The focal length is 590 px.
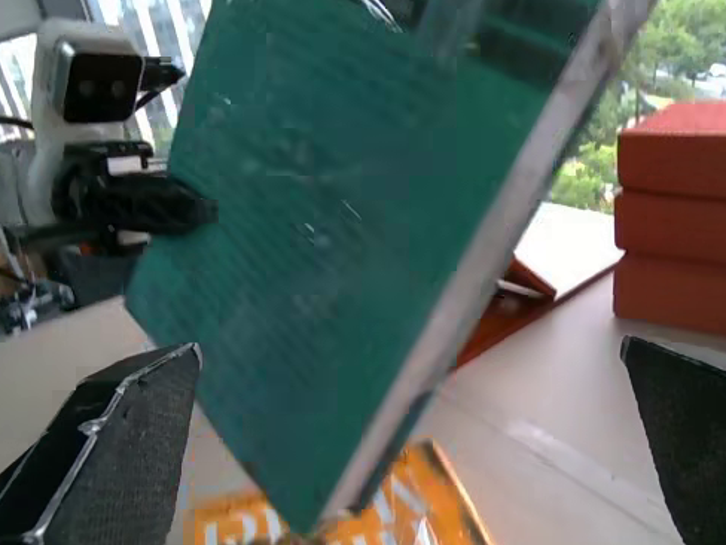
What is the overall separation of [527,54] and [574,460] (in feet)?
0.889

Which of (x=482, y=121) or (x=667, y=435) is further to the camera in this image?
(x=482, y=121)

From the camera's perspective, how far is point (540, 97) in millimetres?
163

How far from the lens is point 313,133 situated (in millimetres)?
221

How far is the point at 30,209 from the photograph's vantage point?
0.317 meters

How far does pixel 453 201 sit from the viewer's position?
181mm

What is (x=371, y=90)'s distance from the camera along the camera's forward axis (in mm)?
203

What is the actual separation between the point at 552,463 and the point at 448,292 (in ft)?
0.726

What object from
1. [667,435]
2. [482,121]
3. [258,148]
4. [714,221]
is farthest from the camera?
[714,221]

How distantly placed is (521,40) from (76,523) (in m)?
0.158

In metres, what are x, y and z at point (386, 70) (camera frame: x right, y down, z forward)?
(0.008, -0.067, 0.199)

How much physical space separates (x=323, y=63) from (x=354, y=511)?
0.172m

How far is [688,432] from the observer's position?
0.268ft

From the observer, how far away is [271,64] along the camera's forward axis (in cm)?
23.6

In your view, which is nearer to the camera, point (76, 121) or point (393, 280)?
point (393, 280)

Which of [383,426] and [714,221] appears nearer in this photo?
[383,426]

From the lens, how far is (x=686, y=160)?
0.446 m

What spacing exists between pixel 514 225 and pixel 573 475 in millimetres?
224

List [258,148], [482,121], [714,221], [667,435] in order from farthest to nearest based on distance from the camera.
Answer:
[714,221] → [258,148] → [482,121] → [667,435]

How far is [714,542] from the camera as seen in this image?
0.244ft

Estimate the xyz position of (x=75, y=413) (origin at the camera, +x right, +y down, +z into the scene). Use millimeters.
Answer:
(-35, 17, 70)

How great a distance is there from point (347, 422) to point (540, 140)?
11.3 centimetres

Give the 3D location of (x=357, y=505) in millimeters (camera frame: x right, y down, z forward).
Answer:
(-2, 92, 227)
